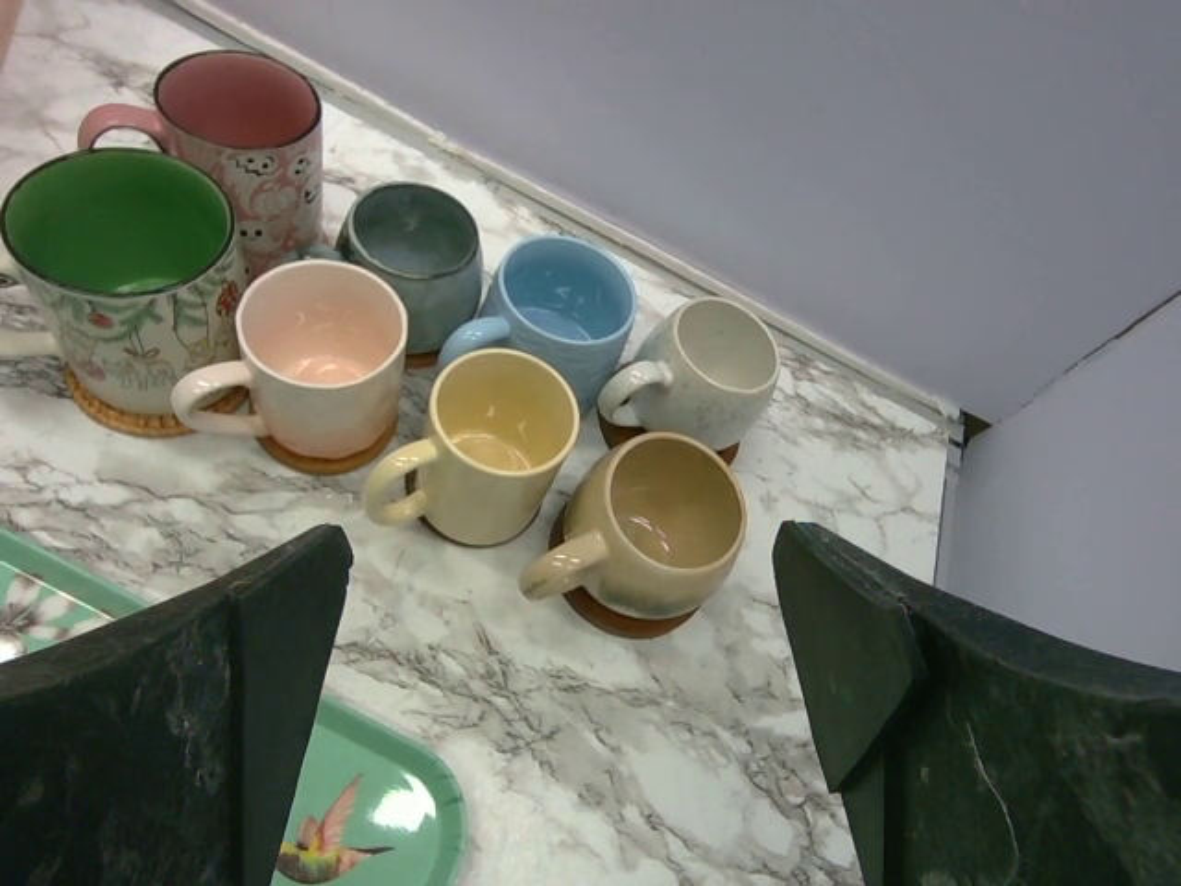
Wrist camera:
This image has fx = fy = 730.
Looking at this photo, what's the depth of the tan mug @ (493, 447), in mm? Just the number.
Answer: 470
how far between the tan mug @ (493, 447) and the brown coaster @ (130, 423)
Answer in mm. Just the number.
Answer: 214
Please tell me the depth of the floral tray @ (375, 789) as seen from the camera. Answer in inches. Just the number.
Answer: 15
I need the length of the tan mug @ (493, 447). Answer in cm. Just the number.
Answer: 12
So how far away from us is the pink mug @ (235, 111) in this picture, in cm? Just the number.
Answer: 44
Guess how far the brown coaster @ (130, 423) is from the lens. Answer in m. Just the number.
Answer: 0.42
